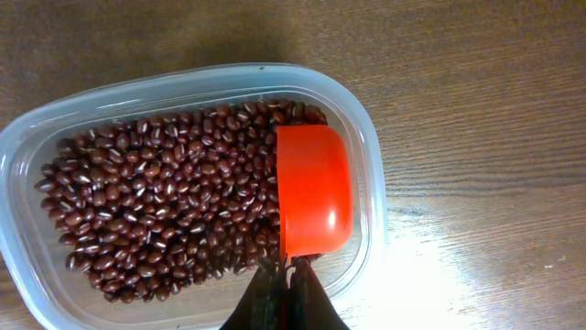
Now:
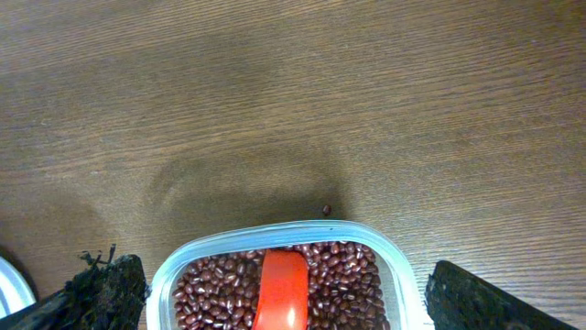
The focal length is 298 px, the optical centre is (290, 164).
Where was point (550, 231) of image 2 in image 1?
[523, 98]
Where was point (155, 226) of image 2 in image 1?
[22, 110]
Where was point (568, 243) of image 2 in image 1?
[538, 111]
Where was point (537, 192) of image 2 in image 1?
[518, 51]
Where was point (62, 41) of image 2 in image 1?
out of view
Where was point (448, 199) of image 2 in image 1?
[416, 60]
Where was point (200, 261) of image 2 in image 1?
[74, 139]
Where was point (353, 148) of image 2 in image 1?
out of view
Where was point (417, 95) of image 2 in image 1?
out of view
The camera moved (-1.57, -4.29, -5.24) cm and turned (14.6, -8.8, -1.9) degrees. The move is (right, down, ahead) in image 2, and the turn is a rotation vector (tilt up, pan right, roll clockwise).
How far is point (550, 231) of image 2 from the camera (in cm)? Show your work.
In image 1: (523, 98)
Lens distortion: small
Without the rotation = (523, 98) rotated by (-14.6, 8.8, 1.9) degrees = (602, 181)
Shift in x = 602 - 550 = 52 px
Pixels from centre = 602 - 290 = 312 px
Depth = (focal length * move right - pixels from centre * move ahead) / shift = (298 * (-1.57) - 312 * (-5.24)) / 52 = (-467.86 - (-1634.88)) / 52 = 1167.02 / 52 = 22.4 cm
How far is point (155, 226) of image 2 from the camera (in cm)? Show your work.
In image 1: (22, 110)
Lens distortion: small
Without the rotation = (22, 110) rotated by (-14.6, 8.8, 1.9) degrees = (99, 181)
Shift in x = 99 - 155 = -56 px
Pixels from centre = 99 - 290 = -191 px
Depth = (focal length * move right - pixels from centre * move ahead) / shift = (298 * (-1.57) - (-191) * (-5.24)) / (-56) = (-467.86 - 1000.84) / (-56) = -1468.7 / (-56) = 26.2 cm
